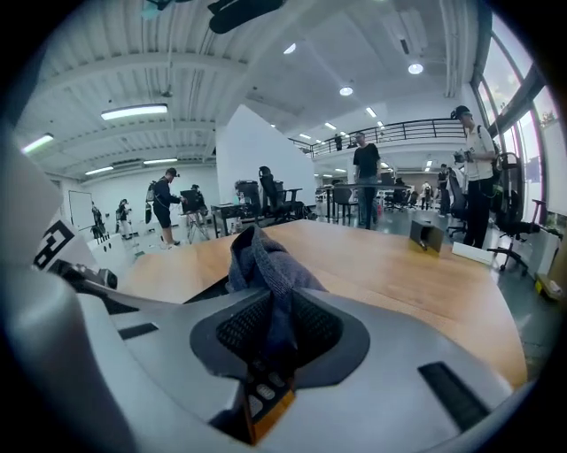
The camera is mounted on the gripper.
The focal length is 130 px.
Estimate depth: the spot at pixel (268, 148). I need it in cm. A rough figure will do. 359 cm.
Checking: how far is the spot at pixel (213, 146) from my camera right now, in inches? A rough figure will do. Roughly 137 in from the viewpoint.
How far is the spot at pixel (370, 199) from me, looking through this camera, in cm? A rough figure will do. Depth: 121 cm.
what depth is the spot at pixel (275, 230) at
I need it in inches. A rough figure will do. About 29 in.
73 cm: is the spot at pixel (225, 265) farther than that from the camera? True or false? false
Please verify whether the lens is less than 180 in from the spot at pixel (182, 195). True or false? true
